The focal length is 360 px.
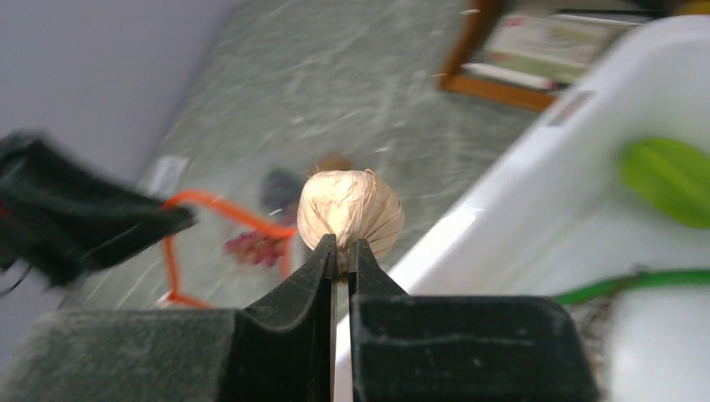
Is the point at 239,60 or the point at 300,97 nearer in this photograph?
the point at 300,97

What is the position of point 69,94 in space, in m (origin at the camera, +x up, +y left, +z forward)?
(0.178, 0.494, 0.608)

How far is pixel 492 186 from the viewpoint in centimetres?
27.3

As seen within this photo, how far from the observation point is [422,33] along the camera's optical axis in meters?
0.546

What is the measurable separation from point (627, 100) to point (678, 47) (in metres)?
0.043

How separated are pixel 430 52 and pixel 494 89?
0.435ft

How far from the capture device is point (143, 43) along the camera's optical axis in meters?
0.684

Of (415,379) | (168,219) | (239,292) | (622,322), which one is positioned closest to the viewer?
(415,379)

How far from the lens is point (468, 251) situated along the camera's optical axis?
28.6cm

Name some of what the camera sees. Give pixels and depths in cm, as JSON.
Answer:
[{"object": "green pod", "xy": [636, 285], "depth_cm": 32.3}]

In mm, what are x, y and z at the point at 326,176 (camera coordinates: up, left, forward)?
(11, 17, 174)

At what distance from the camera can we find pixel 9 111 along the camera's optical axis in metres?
0.552

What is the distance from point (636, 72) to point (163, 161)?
73.4 centimetres

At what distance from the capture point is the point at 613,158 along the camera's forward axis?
34.9cm

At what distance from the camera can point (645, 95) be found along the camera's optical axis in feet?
0.944

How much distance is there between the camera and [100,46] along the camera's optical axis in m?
0.628

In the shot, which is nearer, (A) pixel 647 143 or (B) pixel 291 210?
(A) pixel 647 143

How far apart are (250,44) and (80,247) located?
1.889ft
